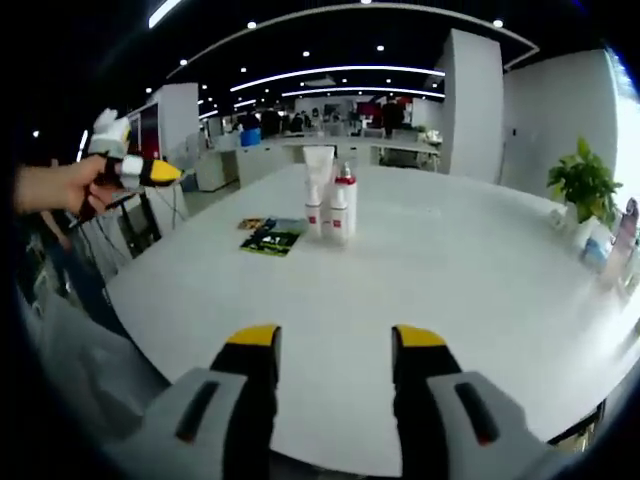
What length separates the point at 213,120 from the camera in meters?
4.229

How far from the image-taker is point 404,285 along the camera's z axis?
31.5cm

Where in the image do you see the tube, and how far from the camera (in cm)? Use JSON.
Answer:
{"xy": [315, 186], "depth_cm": 38.9}

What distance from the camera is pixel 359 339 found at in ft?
0.768

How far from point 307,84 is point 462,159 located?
493.9cm

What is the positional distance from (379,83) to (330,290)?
20.325 ft

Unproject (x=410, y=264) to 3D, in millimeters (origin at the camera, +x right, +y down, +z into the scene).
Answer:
(139, 55, 360)

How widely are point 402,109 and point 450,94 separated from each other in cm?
166.3

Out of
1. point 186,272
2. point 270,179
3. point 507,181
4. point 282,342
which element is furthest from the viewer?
point 507,181

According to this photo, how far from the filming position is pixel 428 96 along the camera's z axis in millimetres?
4469

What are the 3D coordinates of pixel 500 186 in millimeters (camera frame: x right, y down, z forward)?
(953, -275, 897)

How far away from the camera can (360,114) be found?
4.397m

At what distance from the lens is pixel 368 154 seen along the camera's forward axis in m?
2.273

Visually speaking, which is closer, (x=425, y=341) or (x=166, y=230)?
(x=425, y=341)

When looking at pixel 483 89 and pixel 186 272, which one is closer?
pixel 186 272

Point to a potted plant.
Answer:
[583, 186]

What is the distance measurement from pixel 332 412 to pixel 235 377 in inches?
6.36

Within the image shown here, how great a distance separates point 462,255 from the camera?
37.5 cm

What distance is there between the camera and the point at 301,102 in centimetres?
510.3
